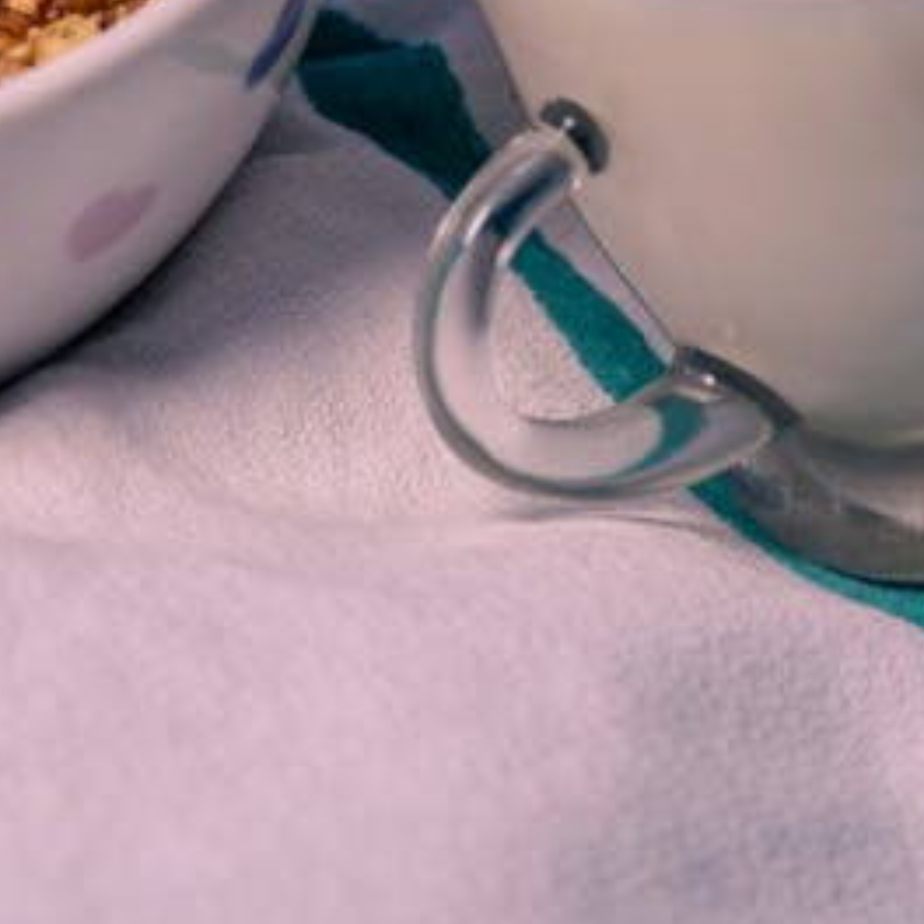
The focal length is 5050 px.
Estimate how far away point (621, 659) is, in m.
0.532
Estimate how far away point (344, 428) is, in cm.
57.1
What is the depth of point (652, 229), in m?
0.551
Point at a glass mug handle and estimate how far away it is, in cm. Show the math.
Pixel: (579, 442)
Endpoints: (456, 201), (663, 491)
Apparent span = √((663 − 456)² + (491 − 201)²) = 356 px
Physical span ≈ 3.8 cm
Distance from the camera = focal length × physical span ÷ apparent span = 5050 × 3.8 ÷ 356 = 53.9 cm
